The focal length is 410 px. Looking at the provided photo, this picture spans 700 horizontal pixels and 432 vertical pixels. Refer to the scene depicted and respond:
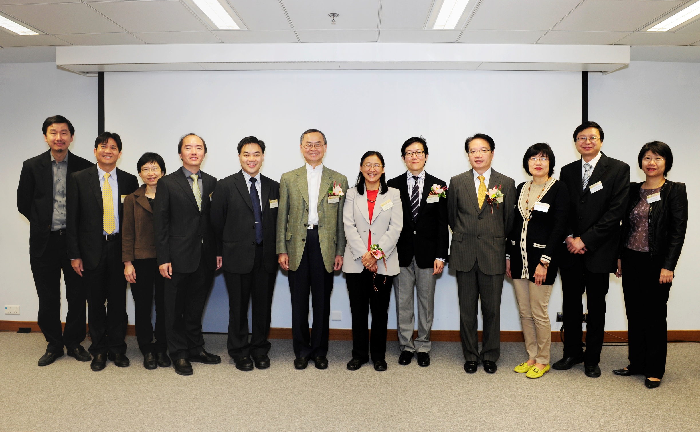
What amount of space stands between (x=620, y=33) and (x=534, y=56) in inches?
28.4

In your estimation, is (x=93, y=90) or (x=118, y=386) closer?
(x=118, y=386)

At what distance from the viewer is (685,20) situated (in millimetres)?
3422

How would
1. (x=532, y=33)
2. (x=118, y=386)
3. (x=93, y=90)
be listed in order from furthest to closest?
(x=93, y=90) > (x=532, y=33) > (x=118, y=386)

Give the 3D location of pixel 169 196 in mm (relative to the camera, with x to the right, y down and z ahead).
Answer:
(-1480, -161, 3346)

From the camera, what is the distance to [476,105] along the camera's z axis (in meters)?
4.34

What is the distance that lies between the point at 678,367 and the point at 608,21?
3108mm

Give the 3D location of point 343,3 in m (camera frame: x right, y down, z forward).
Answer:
(-0.05, -1.67, 3.19)

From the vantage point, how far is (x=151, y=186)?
3.59 metres

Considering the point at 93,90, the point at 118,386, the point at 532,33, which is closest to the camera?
the point at 118,386

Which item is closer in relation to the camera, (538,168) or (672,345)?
(538,168)

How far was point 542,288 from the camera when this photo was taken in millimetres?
3346

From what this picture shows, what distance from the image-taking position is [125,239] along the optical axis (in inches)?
135

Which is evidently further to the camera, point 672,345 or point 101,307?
point 672,345

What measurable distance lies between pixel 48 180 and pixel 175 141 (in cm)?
125

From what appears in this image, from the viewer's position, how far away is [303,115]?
439 cm

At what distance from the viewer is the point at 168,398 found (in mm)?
2957

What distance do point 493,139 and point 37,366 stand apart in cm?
483

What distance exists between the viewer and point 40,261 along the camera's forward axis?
3.65m

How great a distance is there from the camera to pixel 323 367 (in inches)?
138

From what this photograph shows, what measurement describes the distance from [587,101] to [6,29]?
5.70 meters

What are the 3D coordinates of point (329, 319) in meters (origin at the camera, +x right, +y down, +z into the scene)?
(-0.19, 0.98, 3.83)

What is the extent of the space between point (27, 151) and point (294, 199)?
3.42 metres
